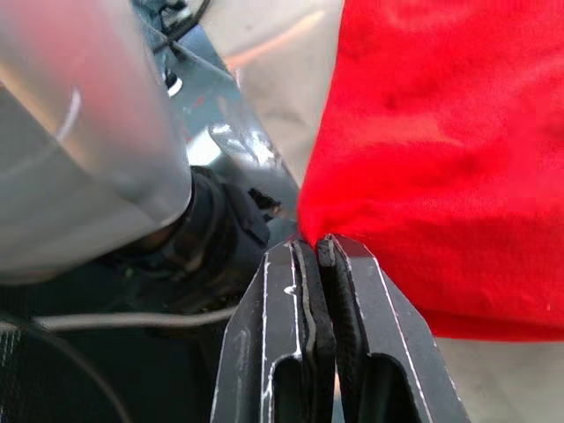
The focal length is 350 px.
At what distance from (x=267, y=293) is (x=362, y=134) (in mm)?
77

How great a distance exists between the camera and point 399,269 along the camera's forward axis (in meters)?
0.098

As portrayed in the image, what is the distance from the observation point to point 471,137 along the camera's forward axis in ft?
0.352

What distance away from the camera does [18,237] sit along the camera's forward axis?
0.135 m

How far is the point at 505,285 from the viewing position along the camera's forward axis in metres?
0.090

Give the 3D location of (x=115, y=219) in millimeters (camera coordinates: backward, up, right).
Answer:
(-153, -5, -74)

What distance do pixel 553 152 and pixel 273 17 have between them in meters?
0.193

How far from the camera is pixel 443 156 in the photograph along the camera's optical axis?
0.347 feet

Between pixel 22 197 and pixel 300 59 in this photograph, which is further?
pixel 300 59

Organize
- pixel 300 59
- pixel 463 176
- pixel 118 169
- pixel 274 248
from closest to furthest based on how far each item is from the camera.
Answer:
pixel 274 248 → pixel 463 176 → pixel 118 169 → pixel 300 59

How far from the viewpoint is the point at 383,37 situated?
0.465 ft

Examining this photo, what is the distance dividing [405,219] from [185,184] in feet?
0.430

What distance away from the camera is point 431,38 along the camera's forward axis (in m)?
0.131

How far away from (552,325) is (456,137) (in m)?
0.059

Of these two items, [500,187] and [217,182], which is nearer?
[500,187]

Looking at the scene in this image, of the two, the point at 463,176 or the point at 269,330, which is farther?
the point at 463,176

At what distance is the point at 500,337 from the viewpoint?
0.092 m

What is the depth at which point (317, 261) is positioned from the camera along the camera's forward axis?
0.270 ft

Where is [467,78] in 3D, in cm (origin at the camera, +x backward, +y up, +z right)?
(-12.0, 4.6, 6.5)

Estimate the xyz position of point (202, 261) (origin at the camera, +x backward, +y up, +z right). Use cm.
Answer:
(-23.6, -3.5, -5.4)

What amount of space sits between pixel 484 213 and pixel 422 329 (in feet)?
0.156

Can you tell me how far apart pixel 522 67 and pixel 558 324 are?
8.4cm

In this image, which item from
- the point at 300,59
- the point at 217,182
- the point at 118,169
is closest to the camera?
the point at 118,169
